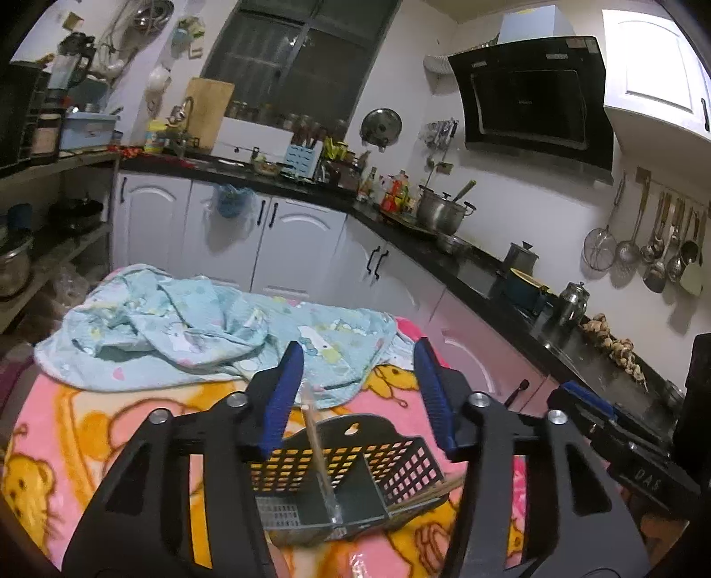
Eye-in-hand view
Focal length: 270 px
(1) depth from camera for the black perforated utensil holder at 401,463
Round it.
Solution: 10 inches
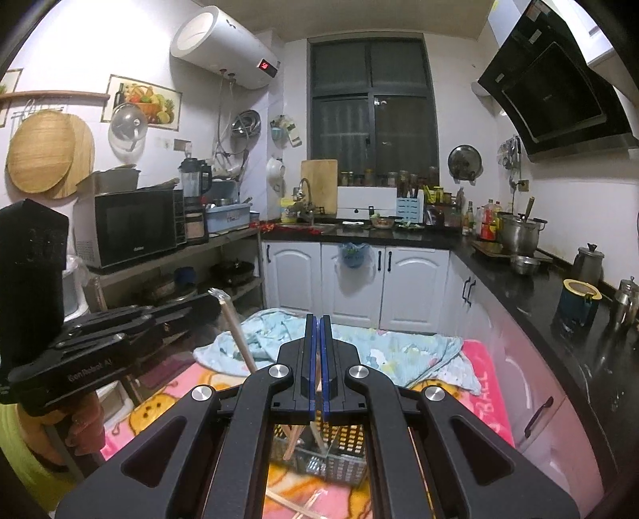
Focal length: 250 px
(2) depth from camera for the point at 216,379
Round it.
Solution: 21 inches
